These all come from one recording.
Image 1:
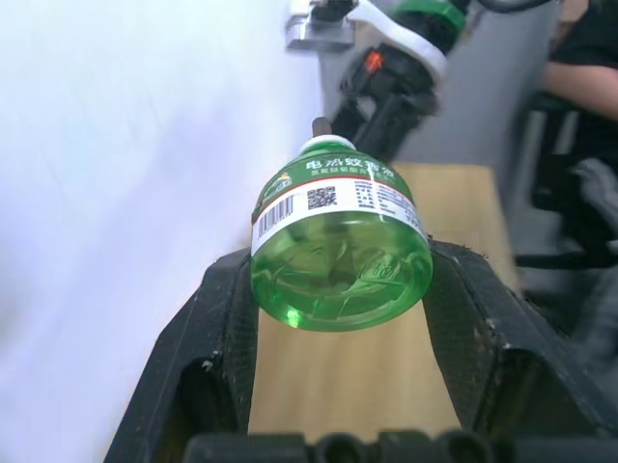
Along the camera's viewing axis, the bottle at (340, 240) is 7.6 cm out.
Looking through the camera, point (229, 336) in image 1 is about 6.6 cm away.
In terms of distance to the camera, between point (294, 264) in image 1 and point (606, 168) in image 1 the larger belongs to point (606, 168) in image 1.
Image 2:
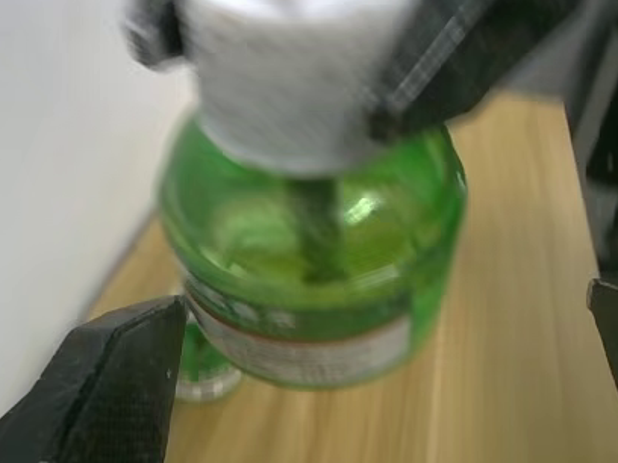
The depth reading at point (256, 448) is 29.6 cm.
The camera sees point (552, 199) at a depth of 48.5 cm.
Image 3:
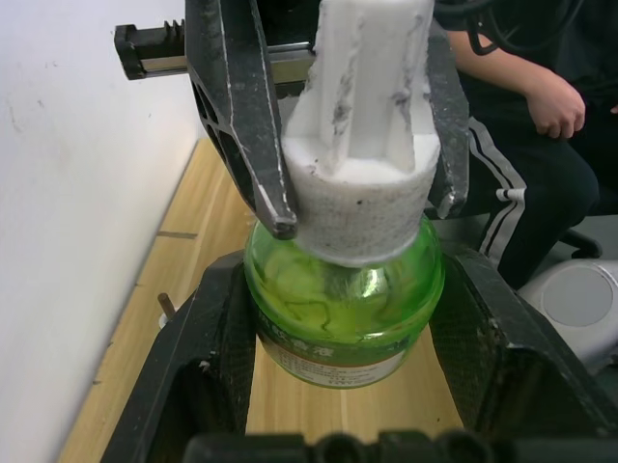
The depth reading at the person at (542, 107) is 73.8 cm.
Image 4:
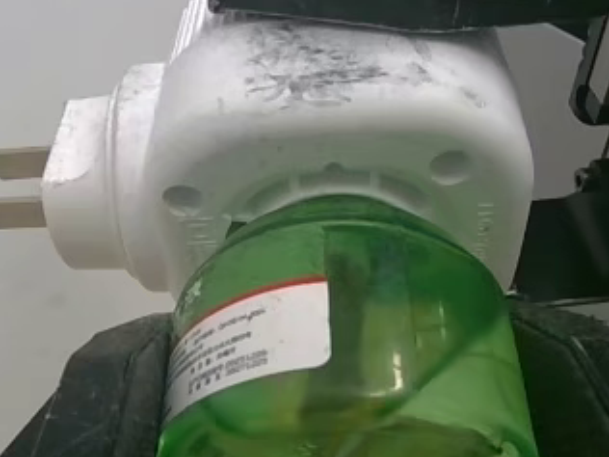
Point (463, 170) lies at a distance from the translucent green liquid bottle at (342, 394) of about 3.5 cm.
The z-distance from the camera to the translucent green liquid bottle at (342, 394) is 7.0 cm.
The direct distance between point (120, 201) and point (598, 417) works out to 6.2 cm.
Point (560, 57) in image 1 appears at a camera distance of 82.0 cm.
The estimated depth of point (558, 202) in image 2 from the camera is 48.3 cm.
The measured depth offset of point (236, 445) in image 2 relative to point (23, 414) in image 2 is 23.0 cm.
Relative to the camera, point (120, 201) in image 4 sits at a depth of 9.8 cm.
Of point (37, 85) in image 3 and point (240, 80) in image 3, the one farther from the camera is point (37, 85) in image 3.
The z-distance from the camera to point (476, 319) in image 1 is 6.5 cm.
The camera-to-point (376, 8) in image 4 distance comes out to 9.4 cm.
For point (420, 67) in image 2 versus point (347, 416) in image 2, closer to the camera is point (420, 67) in image 2.
